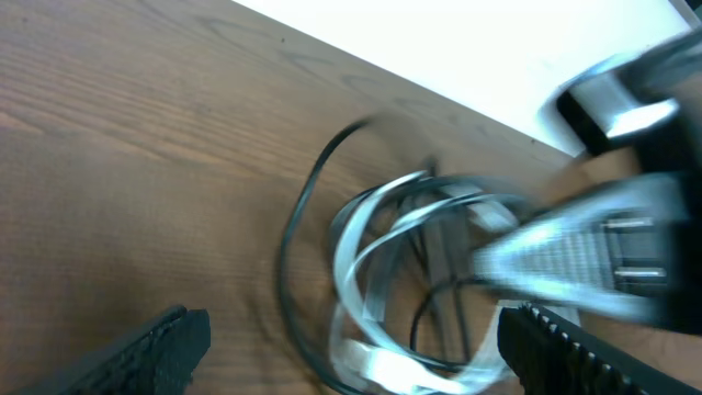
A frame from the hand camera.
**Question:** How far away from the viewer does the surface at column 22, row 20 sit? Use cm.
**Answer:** 28.8 centimetres

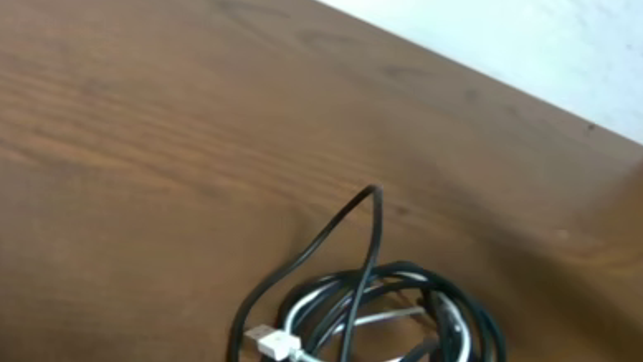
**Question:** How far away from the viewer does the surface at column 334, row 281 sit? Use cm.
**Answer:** 31.0 centimetres

